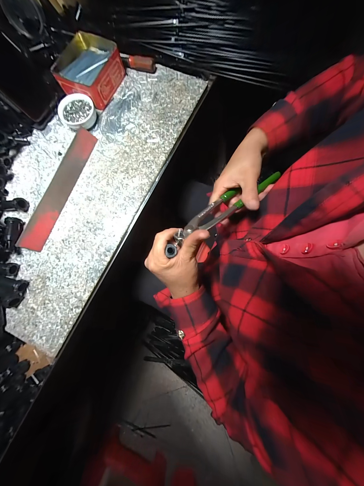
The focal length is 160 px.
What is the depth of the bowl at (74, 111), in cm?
34.5
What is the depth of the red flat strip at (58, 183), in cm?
31.8
